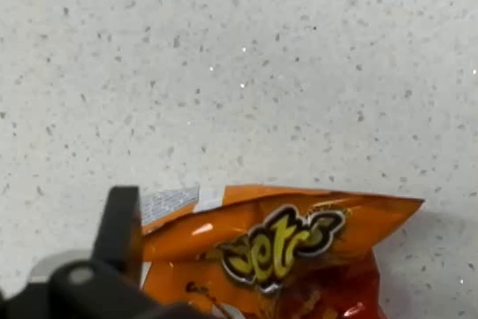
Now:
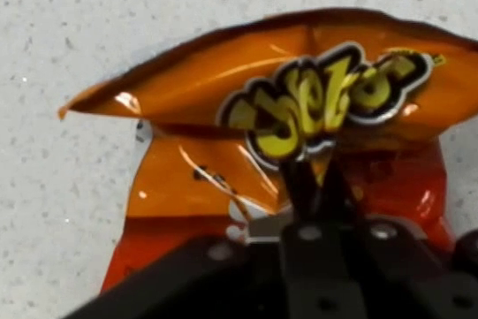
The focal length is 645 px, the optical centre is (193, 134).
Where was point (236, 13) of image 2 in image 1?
[176, 179]
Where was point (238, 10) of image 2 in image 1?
[177, 176]
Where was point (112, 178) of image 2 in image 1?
hidden
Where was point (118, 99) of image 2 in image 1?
hidden
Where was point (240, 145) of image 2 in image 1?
out of view
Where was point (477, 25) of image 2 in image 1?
hidden
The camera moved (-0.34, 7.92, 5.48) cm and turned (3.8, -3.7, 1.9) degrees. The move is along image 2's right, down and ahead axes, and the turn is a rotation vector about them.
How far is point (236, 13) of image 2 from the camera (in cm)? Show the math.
Match in image 1: (176, 179)
Lens distortion: small
With the camera's turn undone = (176, 179) rotated by (-3.8, 3.7, -1.9) degrees = (220, 222)
Parallax in y = 222 − 13 = 209 px
Pixels from centre = 222 − 134 = 88 px
Depth = (focal length × move down − pixels from centre × move ahead) ÷ parallax = (645 × 7.92 − 88 × 5.48) ÷ 209 = (5108.4 − 482.24) ÷ 209 = 4626.16 ÷ 209 = 22.1 cm
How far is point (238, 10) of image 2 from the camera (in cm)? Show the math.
Match in image 1: (177, 176)
Lens distortion: small
With the camera's turn undone = (177, 176) rotated by (-3.8, 3.7, -1.9) degrees = (221, 219)
Parallax in y = 219 − 10 = 209 px
Pixels from centre = 219 − 134 = 85 px
Depth = (focal length × move down − pixels from centre × move ahead) ÷ parallax = (645 × 7.92 − 85 × 5.48) ÷ 209 = (5108.4 − 465.8) ÷ 209 = 4642.6 ÷ 209 = 22.2 cm
